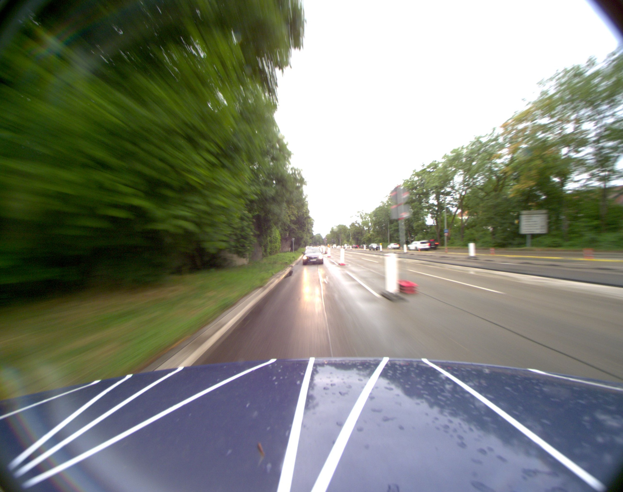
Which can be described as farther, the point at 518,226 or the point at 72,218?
the point at 518,226

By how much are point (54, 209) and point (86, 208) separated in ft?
1.02

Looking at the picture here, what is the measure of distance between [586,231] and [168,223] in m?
33.5

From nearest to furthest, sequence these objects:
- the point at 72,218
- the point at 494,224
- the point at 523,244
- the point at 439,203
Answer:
the point at 72,218 < the point at 523,244 < the point at 494,224 < the point at 439,203

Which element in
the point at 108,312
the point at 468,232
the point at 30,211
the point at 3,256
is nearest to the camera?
the point at 30,211

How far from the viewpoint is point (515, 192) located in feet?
74.3

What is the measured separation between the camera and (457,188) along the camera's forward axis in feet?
116

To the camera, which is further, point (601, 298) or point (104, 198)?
point (601, 298)

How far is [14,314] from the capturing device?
169 inches

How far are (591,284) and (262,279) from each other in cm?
1180

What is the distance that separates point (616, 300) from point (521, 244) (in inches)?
1052

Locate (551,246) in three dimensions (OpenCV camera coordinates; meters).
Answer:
(25.20, -0.17, 23.11)

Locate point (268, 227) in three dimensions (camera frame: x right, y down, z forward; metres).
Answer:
(-3.84, -1.82, 19.07)

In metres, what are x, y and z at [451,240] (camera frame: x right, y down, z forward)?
(26.16, -1.49, 41.39)

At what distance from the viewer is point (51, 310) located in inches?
178

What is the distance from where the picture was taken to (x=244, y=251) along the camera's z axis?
1213 cm

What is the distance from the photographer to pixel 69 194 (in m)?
2.62

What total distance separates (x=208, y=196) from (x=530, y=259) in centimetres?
2274

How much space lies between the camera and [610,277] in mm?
8610

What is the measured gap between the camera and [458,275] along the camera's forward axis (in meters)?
10.6

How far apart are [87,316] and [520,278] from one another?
47.6 ft

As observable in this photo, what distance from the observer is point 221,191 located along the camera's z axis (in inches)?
176

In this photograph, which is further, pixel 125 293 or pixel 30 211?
pixel 125 293
